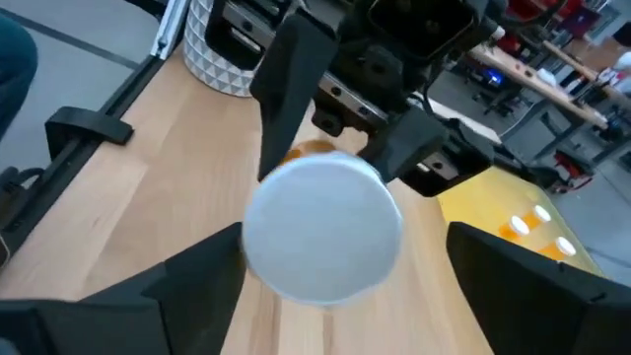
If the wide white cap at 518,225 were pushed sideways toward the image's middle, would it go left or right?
Left
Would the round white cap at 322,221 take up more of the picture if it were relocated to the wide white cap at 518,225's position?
No
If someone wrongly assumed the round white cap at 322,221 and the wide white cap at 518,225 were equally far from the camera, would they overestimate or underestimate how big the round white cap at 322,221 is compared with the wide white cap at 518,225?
Overestimate
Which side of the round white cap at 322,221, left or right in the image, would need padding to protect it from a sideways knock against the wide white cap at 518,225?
Right
